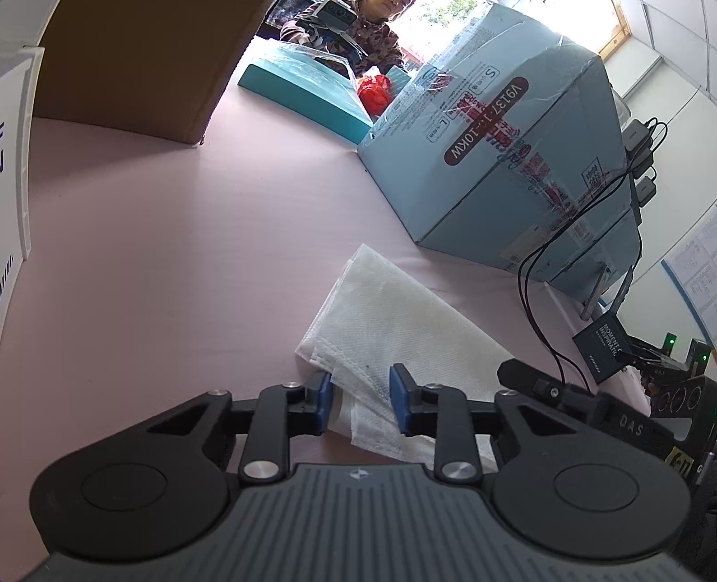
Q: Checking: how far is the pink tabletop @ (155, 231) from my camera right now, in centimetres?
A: Approximately 15.9 centimetres.
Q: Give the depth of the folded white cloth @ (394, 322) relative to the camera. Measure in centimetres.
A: Approximately 18.0 centimetres.
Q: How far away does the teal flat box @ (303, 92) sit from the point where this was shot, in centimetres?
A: Approximately 38.9 centimetres.
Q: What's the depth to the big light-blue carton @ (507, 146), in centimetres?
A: Approximately 27.5 centimetres.
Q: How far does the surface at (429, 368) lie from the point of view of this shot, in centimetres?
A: Approximately 17.5 centimetres.
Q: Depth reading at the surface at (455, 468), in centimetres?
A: Approximately 6.0 centimetres.
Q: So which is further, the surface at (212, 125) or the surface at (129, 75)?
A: The surface at (212, 125).
